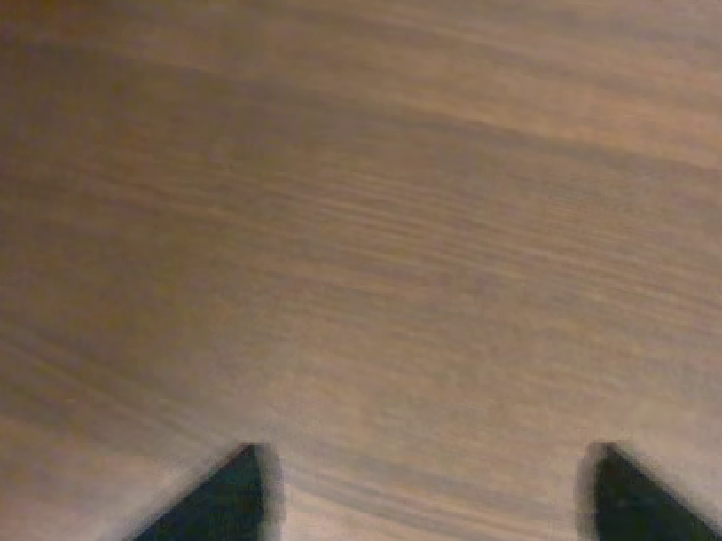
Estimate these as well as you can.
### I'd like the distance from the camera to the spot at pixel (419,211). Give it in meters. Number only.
0.392

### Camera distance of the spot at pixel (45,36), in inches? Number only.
19.1

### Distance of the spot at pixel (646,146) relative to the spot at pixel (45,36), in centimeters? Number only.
46.4

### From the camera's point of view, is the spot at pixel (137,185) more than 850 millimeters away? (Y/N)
N

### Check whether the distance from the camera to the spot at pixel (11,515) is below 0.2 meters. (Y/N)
N

